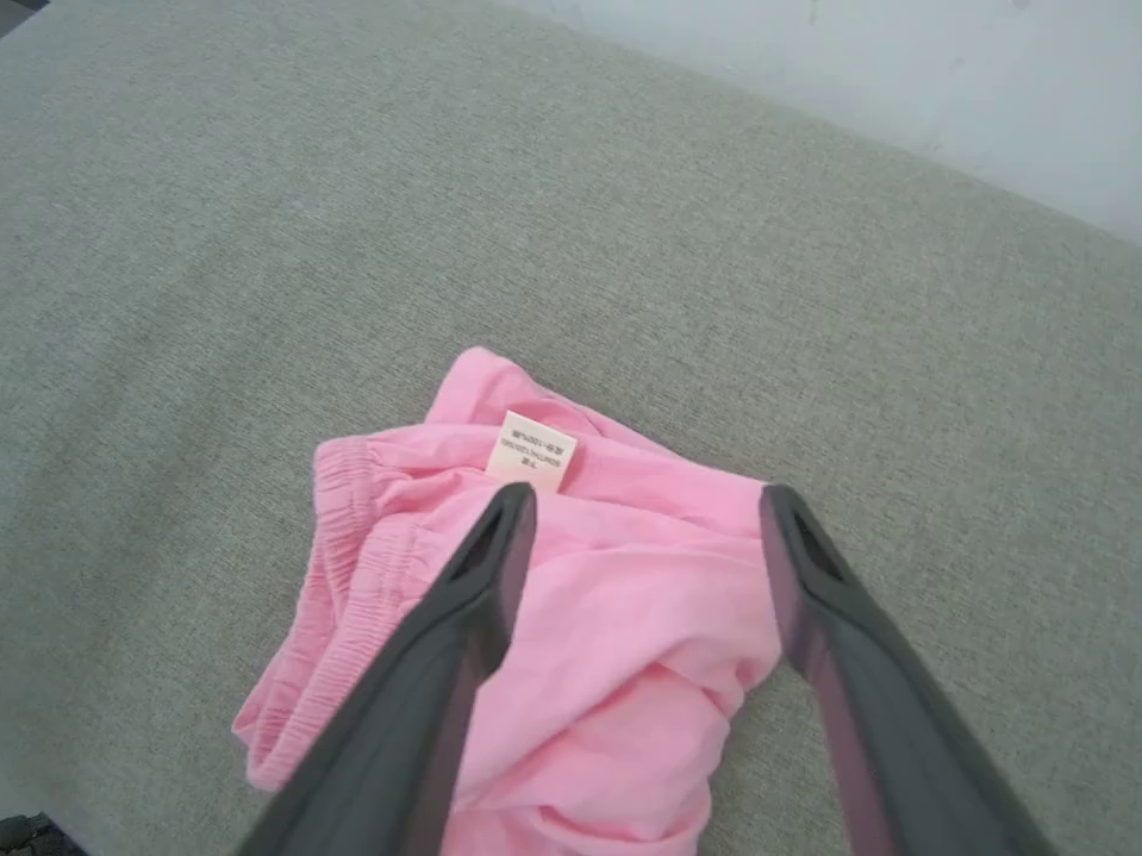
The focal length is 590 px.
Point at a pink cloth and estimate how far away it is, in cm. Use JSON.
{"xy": [615, 618], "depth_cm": 17.2}
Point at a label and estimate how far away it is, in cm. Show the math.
Pixel: (531, 451)
Edge pixels: (495, 441), (568, 469)
Size in the image = √((568 − 495)² + (469 − 441)²) = 78 px
True size ≈ 2.7 cm
Distance = focal length × true size / size in the image = 590 × 2.7 / 78 = 20.4 cm
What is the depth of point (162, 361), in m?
0.258
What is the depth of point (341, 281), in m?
0.272
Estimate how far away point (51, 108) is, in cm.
33.8
